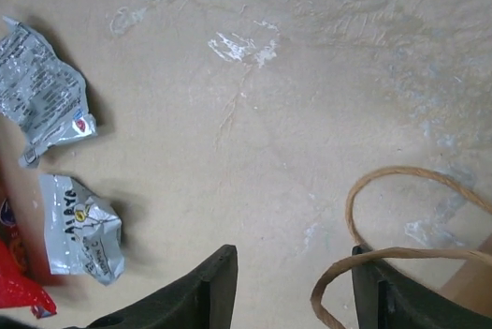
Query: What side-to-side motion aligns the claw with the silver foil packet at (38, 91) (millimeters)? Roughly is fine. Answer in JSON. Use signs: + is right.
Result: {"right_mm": -190}
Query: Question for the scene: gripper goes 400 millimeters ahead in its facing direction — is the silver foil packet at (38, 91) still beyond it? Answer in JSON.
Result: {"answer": false}
